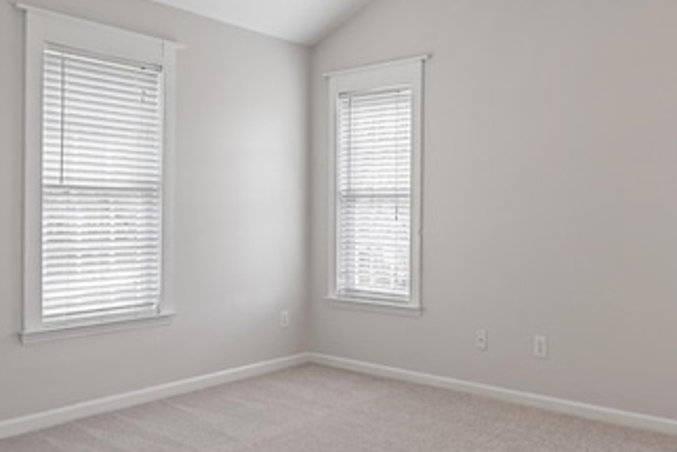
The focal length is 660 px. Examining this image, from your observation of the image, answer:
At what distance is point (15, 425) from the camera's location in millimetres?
3965

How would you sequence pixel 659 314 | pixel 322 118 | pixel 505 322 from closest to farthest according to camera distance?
pixel 659 314 < pixel 505 322 < pixel 322 118

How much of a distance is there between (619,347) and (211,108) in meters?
3.21

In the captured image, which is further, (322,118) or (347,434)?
(322,118)

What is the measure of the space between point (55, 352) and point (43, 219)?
787 mm

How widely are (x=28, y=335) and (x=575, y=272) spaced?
3213mm

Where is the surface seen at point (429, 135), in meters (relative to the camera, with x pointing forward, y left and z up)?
(4.72, -0.68, 0.66)

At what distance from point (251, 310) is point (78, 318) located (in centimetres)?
130

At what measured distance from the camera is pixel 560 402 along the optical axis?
401 cm

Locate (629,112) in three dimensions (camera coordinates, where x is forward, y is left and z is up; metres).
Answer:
(3.67, -1.71, 0.66)

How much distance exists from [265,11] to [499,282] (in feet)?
8.53

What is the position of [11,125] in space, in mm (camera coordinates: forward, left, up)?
(3941, 1792, 566)

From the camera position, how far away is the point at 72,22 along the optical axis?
13.6 feet

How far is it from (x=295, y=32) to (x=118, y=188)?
1879 mm

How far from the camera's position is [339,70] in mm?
5305

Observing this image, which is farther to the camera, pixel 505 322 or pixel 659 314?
pixel 505 322

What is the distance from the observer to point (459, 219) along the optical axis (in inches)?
179

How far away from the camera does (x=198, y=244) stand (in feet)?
15.9

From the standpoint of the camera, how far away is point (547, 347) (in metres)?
4.08

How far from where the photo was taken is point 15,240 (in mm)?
3979

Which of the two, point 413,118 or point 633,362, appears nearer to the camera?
point 633,362

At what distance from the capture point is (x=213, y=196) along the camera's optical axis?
493 cm

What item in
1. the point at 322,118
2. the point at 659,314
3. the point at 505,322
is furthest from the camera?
the point at 322,118
